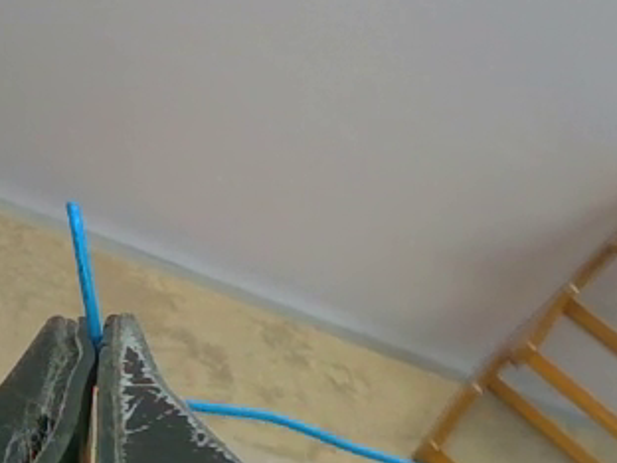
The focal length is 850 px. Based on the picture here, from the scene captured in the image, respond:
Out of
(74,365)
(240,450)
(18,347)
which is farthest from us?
(240,450)

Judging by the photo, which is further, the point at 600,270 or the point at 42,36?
the point at 600,270

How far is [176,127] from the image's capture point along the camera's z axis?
2.747 feet

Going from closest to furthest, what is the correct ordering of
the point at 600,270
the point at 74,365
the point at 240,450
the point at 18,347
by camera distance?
the point at 74,365 < the point at 18,347 < the point at 240,450 < the point at 600,270

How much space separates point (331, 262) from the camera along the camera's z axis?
95.1 cm

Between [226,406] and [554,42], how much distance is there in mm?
447

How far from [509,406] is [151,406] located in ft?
3.217

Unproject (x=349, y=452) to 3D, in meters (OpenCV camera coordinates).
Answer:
(0.035, 0.216, 0.870)

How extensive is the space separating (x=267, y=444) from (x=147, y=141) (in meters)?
0.318

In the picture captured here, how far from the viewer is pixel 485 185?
0.890 metres

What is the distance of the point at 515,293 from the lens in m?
0.982

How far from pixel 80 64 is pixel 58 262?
0.205 meters

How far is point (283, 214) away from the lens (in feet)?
2.978

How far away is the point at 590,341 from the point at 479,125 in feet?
0.894

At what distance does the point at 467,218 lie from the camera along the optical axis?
917 mm

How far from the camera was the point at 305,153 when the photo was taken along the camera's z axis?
0.862 meters

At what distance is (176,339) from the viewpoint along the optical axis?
0.857 meters

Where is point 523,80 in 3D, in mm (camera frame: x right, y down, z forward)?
(189, -138, 817)

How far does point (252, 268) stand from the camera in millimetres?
956

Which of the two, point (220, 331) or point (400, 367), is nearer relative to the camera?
point (220, 331)

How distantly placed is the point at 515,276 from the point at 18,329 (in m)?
0.526

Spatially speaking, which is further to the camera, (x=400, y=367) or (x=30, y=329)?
(x=400, y=367)

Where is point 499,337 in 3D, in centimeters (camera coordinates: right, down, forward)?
(20.8, 11.8, 102.6)
